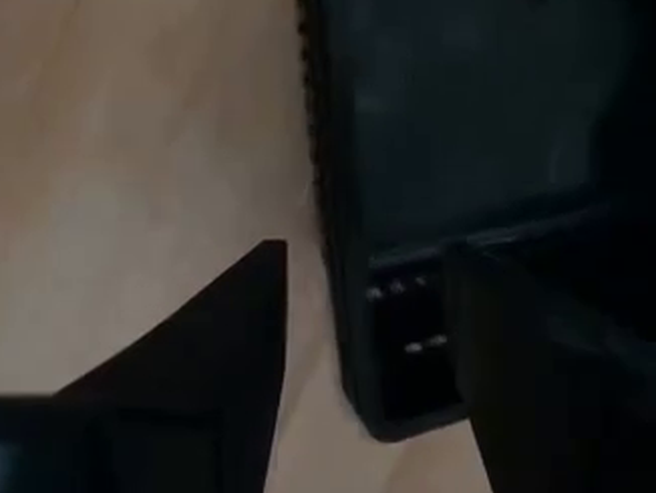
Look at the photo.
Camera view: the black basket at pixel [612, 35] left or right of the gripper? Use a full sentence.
Relative to the gripper, the black basket is on the right.
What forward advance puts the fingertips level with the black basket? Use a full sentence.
The approach depth from the fingertips to the black basket is about 119 millimetres.
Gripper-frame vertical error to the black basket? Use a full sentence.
In the tool frame, the black basket's up/down displacement from the approach line is 22 millimetres up.
